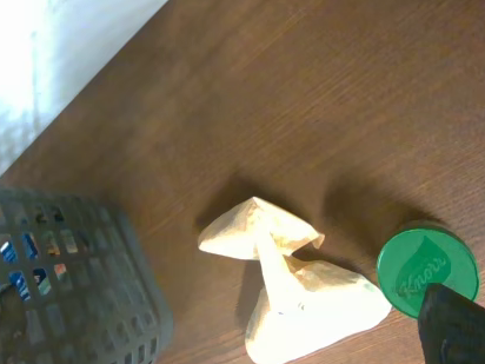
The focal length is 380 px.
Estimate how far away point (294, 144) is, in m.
0.41
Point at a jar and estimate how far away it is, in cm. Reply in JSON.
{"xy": [427, 270], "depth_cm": 26.7}
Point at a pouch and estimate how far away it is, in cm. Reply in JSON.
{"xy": [294, 295], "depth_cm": 33.1}
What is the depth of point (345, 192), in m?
0.38
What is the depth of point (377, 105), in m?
0.37
